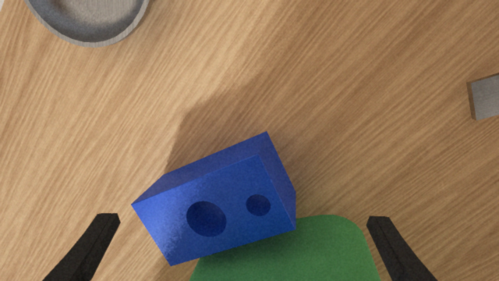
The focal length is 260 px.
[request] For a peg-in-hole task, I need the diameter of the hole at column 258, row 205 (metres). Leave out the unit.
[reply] 0.015
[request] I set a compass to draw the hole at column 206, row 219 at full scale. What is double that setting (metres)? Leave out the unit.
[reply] 0.027
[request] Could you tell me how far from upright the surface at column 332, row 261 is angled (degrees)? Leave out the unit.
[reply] 0
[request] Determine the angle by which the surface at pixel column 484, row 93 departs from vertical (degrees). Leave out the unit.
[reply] 90
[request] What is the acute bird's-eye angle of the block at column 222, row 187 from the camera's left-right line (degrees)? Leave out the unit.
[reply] 26
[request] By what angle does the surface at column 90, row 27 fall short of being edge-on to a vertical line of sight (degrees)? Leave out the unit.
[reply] 44
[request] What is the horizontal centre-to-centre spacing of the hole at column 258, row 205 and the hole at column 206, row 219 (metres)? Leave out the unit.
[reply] 0.037
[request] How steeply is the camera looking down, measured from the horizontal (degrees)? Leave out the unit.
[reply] 69
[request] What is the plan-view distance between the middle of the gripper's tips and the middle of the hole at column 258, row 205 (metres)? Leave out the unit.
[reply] 0.020
